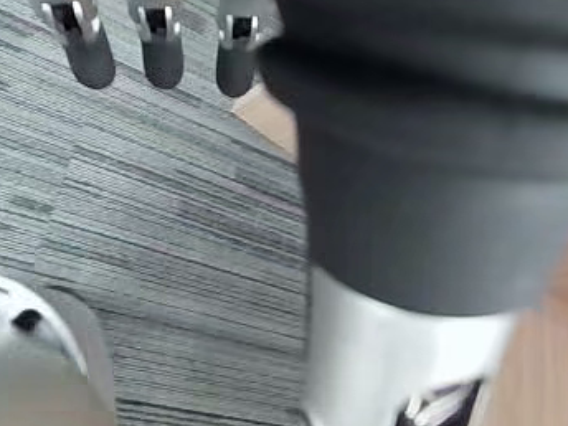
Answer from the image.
Operator: Next: point (48,246) or point (502,123), which is closer to the camera?
Robot: point (502,123)
Operator: Next: point (421,230) or point (139,157), which is closer to the camera?
Robot: point (421,230)
Operator: From where this photo was taken, how far away is point (192,410)?
Robot: 60.8 centimeters
